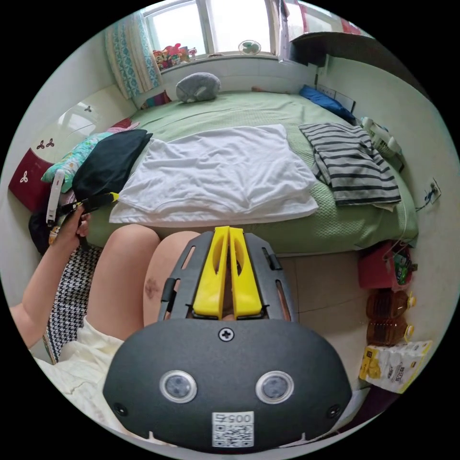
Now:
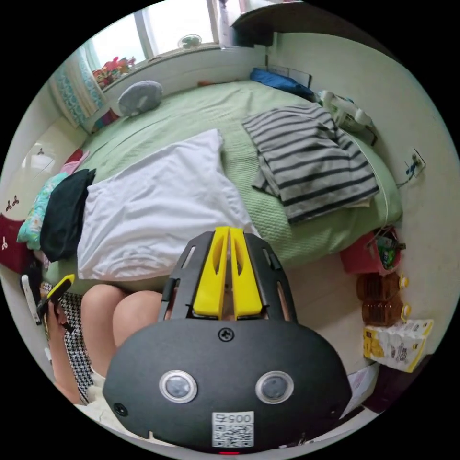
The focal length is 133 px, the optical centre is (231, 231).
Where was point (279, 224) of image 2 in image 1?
[328, 203]
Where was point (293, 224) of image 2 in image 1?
[339, 206]
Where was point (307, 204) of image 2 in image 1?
[350, 194]
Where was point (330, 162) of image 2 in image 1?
[367, 169]
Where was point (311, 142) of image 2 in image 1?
[355, 152]
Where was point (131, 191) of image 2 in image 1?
[197, 153]
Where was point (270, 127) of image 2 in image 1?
[325, 135]
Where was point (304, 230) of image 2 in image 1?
[345, 214]
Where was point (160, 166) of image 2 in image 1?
[231, 141]
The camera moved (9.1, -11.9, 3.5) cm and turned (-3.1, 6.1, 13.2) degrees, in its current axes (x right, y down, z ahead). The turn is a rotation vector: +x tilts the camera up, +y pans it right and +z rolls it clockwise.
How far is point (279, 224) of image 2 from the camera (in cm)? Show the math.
Same point in image 1: (328, 203)
Lens distortion: too large to triangulate
Depth by eye ≈ 25.8 cm
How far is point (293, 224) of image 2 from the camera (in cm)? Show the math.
Same point in image 1: (339, 206)
Lens distortion: too large to triangulate
Depth by eye ≈ 25.5 cm
